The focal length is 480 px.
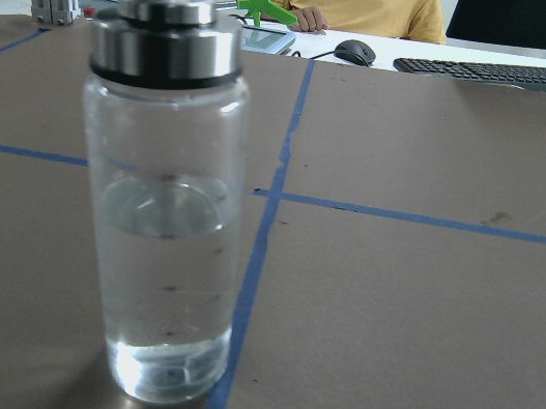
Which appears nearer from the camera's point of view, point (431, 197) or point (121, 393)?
point (121, 393)

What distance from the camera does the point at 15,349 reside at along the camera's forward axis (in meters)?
0.238

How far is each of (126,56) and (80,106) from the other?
379 millimetres

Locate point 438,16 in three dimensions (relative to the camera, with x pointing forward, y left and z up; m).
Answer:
(1.518, -0.525, 0.598)

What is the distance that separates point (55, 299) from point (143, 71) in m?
0.174

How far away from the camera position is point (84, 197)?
13.94 inches

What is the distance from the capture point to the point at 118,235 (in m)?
0.180

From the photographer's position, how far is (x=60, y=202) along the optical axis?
34.4 centimetres

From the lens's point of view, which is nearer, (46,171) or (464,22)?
(46,171)

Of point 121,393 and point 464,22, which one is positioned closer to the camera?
point 121,393

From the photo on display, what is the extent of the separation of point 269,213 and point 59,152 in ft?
0.629

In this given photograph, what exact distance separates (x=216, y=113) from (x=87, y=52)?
0.557m

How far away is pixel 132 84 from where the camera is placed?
15.0cm

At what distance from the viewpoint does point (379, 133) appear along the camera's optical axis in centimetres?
51.7

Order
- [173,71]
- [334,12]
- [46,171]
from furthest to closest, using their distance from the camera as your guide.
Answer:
1. [334,12]
2. [46,171]
3. [173,71]

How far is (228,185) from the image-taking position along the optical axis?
0.605ft

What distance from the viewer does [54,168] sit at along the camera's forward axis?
38.2 cm

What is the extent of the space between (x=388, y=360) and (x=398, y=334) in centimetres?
2.1

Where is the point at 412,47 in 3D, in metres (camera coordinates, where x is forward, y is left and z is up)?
(1.258, -0.367, 0.414)

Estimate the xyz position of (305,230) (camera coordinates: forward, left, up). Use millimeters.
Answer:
(352, -23, -19)

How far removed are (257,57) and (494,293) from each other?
0.498 metres

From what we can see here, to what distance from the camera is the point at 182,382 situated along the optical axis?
221 millimetres

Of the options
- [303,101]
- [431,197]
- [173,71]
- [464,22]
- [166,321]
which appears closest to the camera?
[173,71]
